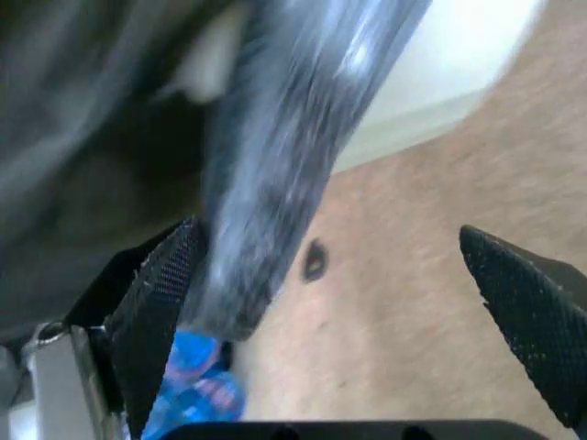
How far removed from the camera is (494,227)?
0.35m

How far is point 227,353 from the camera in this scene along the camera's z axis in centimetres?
67.4
